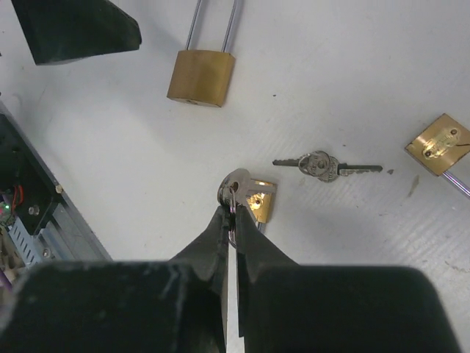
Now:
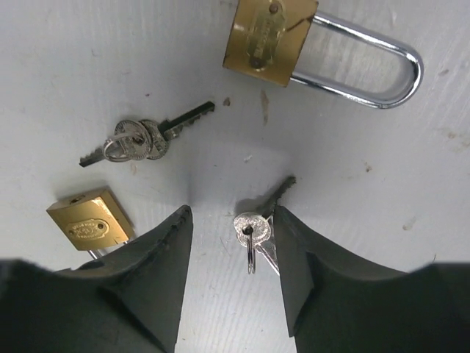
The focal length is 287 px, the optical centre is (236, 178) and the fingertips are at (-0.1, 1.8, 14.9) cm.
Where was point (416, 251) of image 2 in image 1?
out of view
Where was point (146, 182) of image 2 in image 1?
[303, 194]
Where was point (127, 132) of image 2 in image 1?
[318, 158]
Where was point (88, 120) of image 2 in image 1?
[298, 142]
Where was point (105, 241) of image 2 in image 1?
[253, 213]
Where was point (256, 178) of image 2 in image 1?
[381, 231]
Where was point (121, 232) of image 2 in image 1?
[265, 215]
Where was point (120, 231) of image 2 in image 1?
[264, 213]
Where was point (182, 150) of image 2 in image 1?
[342, 185]
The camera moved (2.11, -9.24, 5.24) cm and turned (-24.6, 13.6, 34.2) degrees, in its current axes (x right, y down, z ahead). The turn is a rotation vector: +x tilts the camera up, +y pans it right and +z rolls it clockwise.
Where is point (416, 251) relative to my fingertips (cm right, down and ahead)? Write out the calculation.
In image 1: out of view, so can't triangulate
Depth by eye: about 15.6 cm
Right of the camera = (x - centre x) * depth / focal length = (416 - 236) * 15.6 / 287 = 9.8 cm
Down from the camera = (y - centre y) * depth / focal length = (251 - 178) * 15.6 / 287 = 4.0 cm
Offset = (right, down, depth) - fingertips = (9.8, 4.0, 15.6) - (-0.1, 1.8, 14.9) = (9.9, 2.2, 0.7) cm
Between the fingers? no
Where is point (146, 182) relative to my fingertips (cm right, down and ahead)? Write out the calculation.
In image 1: (303, 194)
Lens distortion: small
Without the rotation = (303, 194) rotated by (24.6, -13.6, -34.2) degrees = (199, 50)
Disparity in y = 50 - 182 = -132 px
Pixels from centre = 50 - 178 = -128 px
Depth = (focal length * move down - pixels from centre * move ahead) / disparity = (287 * (-9.24) - (-128) * 5.24) / (-132) = (-2651.88 - (-670.72)) / (-132) = -1981.16 / (-132) = 15.0 cm
Right of the camera = (x - centre x) * depth / focal length = (146 - 236) * 15.0 / 287 = -4.7 cm
Down from the camera = (y - centre y) * depth / focal length = (182 - 178) * 15.0 / 287 = 0.2 cm
Offset = (right, down, depth) - fingertips = (-4.7, 0.2, 15.0) - (-0.1, 1.8, 14.9) = (-4.6, -1.6, 0.1) cm
Between the fingers? maybe
